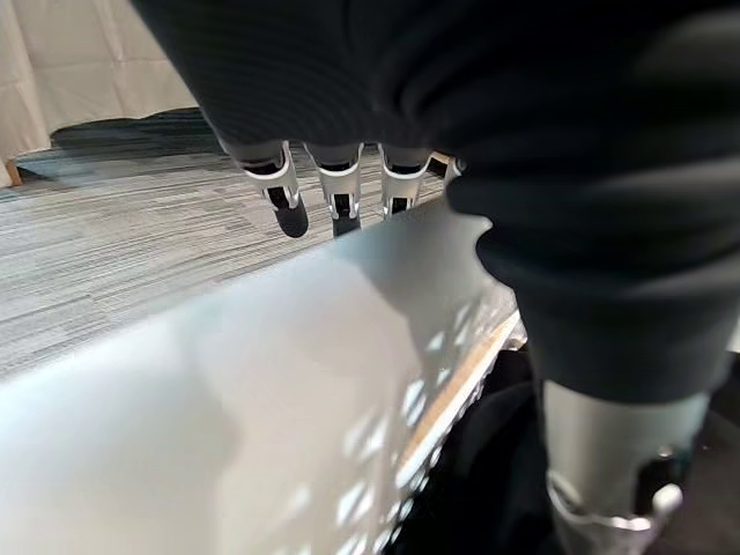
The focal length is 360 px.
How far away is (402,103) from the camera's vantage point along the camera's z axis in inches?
2.52

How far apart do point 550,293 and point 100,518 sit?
0.086 metres

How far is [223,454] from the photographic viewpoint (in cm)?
7.3

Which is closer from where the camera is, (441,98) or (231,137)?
(441,98)

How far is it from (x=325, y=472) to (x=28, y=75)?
109.1cm

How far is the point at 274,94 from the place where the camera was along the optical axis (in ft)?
0.220

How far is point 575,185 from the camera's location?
5.5 centimetres

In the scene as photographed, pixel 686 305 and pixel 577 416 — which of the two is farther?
pixel 577 416

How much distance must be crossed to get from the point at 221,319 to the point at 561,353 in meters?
0.071

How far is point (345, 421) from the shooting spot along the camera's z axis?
95 millimetres

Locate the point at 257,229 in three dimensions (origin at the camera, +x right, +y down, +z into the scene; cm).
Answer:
(-31.2, -17.8, 94.2)

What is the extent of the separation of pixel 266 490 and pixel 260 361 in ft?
0.093

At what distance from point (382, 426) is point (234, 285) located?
58mm

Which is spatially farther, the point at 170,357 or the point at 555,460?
the point at 555,460

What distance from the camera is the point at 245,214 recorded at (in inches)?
38.58

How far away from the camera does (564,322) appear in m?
0.070

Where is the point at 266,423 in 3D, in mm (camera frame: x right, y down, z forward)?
(-24, 28, 80)

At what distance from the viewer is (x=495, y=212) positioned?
0.220 feet

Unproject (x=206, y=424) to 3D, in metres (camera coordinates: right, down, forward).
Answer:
(-0.033, 0.025, 0.071)

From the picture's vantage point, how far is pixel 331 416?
0.092 meters

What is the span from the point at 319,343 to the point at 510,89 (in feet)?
0.213
